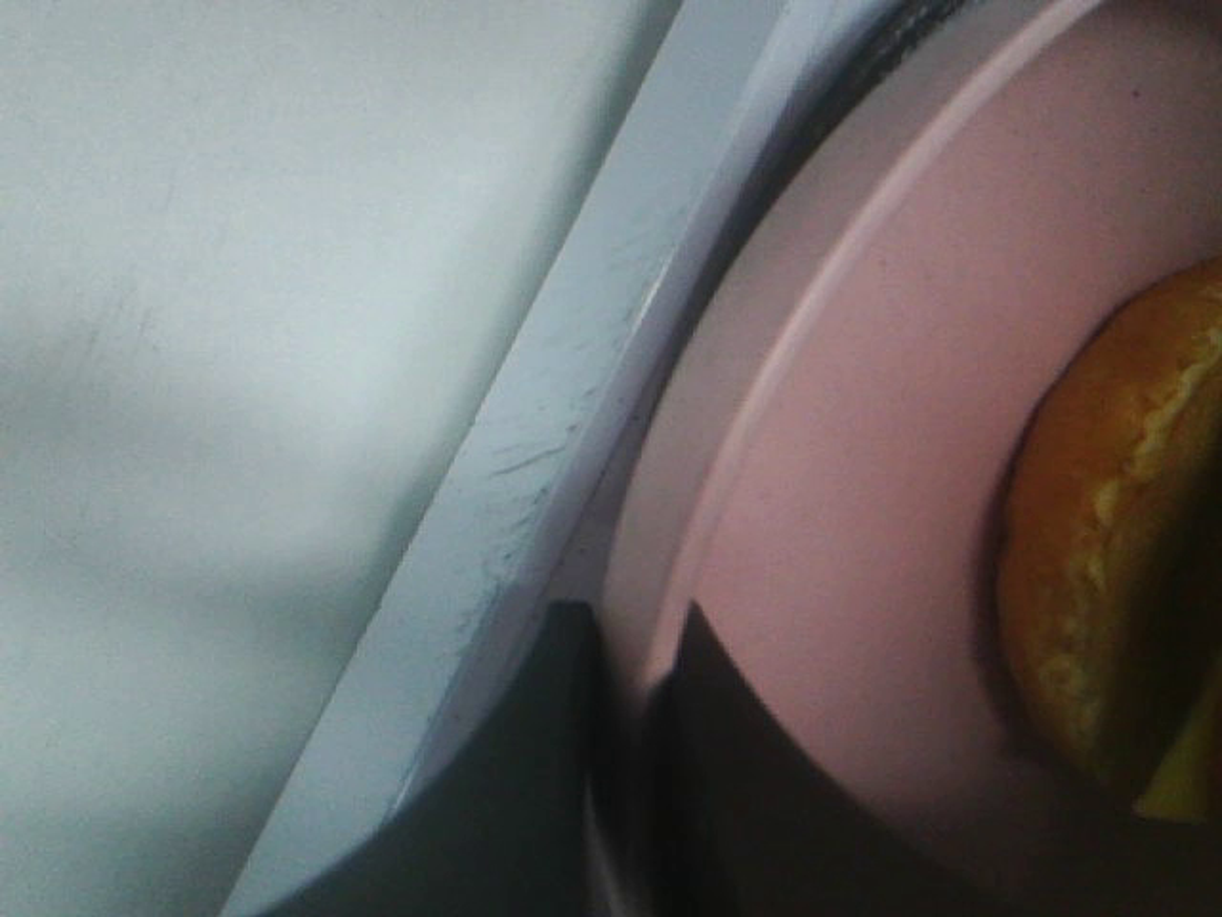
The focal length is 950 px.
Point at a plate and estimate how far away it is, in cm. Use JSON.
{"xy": [860, 440], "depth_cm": 12.4}
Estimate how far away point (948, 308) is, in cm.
12.4
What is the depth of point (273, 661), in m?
0.168
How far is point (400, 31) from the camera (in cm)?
15.5
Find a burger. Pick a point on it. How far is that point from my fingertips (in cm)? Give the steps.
Where the fingertips would meet: at (612, 670), depth ~ 12.0 cm
Burger: at (1117, 575), depth ~ 13.1 cm
Ahead = object depth - fingertip depth = 13.1 - 12.0 = 1.1 cm
Right of the fingertips ~ 6.9 cm
Down from the fingertips ~ -1.0 cm
Distance = sqrt(ahead**2 + right**2 + down**2) = sqrt(1.1**2 + 6.9**2 + (-1.0)**2) = 7.1 cm
